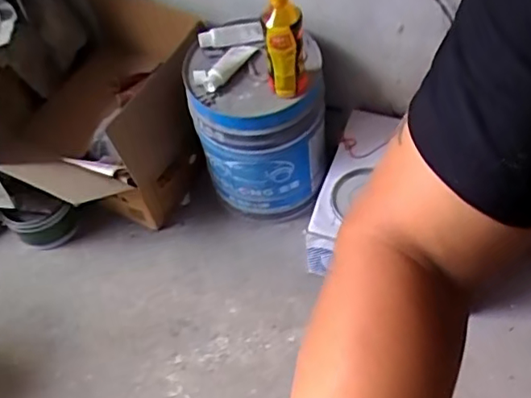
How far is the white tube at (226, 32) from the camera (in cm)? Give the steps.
Endpoints: (198, 40), (263, 31)
True span ≈ 11.9 cm
Span in pixels = √((263 - 198)² + (40 - 31)²) = 66 px
Focal length ≈ 570 px
Distance from the camera = focal length × true span / span in pixels = 570 × 11.9 / 66 = 102.8 cm
